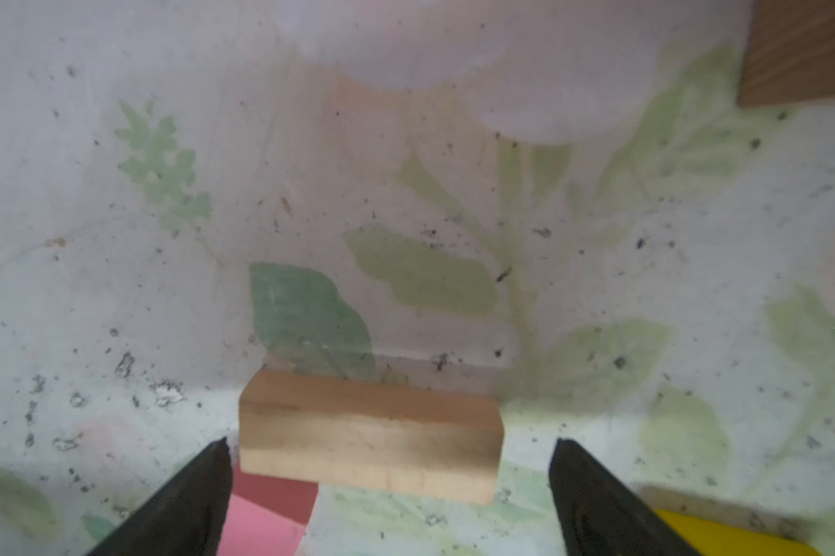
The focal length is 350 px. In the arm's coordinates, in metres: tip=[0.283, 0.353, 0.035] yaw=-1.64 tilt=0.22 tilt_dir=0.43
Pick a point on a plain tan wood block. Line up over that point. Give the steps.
Plain tan wood block: at (410, 441)
Where the gripper would land: (390, 442)
Offset right in the image ≈ 0.006 m
Offset up in the image ≈ 0.001 m
Image right, in the arm's axes = (cos(yaw), sin(yaw)) = (cos(-1.64), sin(-1.64)) = (-0.069, -0.998)
Image up, in the arm's axes = (-sin(yaw), cos(yaw)) = (0.998, -0.069)
Move = offset right × image right + offset up × image up = 0.006 × (-0.069, -0.998) + 0.001 × (0.998, -0.069) = (0.001, -0.006) m
New position = tip + move = (0.283, 0.353) + (0.001, -0.006) = (0.284, 0.347) m
Distance to move = √(0.001² + (-0.006)²) = 0.006 m
Lined up before the move (within 0.02 m)? 0.006 < 0.02, so yes
